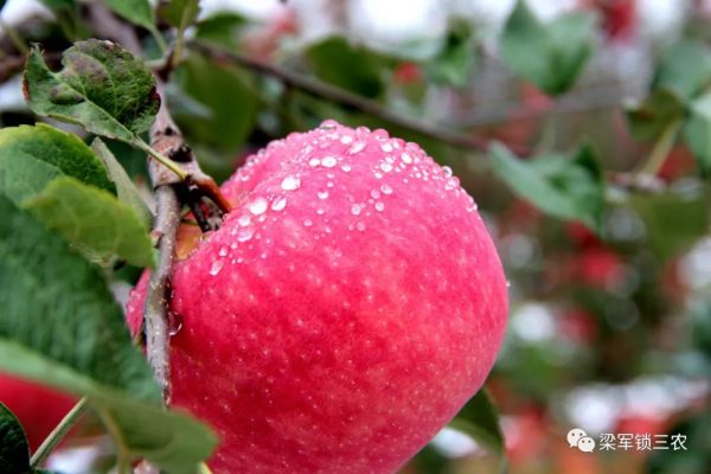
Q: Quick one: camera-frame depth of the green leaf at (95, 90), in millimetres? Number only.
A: 276
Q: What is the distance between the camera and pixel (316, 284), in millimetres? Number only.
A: 265
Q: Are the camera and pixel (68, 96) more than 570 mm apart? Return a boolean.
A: false
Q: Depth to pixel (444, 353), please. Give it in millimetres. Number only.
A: 278
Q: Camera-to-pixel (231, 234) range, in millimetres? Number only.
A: 274
